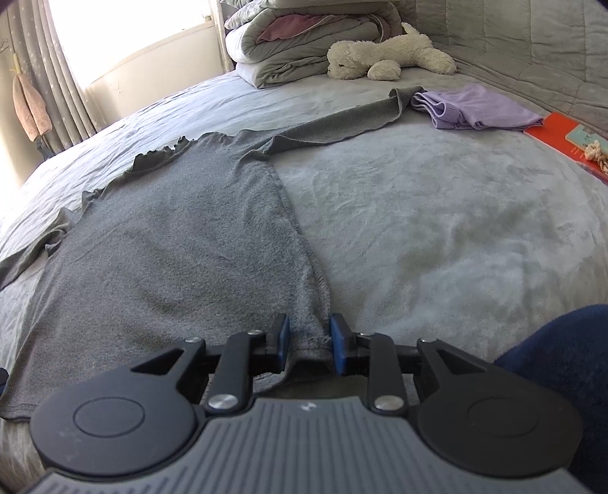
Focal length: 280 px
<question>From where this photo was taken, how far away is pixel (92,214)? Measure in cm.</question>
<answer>36.3</answer>
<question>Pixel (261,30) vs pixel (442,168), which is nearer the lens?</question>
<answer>pixel (442,168)</answer>
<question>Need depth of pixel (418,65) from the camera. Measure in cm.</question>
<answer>56.3</answer>
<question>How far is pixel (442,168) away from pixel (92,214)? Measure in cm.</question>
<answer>50.2</answer>
